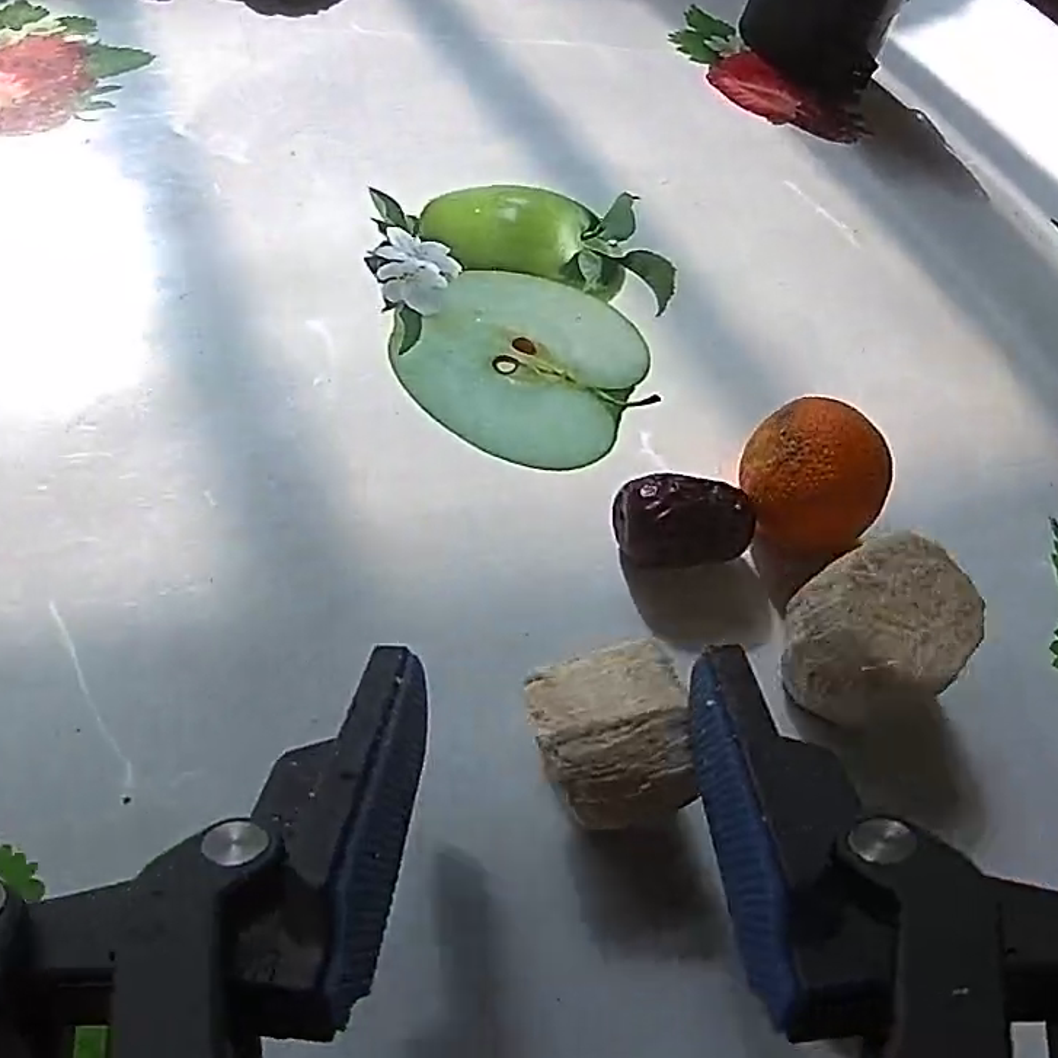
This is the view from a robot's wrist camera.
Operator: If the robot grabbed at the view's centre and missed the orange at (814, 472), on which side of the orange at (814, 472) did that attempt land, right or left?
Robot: Left.
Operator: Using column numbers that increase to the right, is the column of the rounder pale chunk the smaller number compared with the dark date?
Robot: No.
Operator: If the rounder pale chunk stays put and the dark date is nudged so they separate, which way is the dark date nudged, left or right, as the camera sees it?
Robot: Left.
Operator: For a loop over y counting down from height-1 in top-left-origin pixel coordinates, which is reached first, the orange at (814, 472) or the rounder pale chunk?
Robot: The rounder pale chunk.
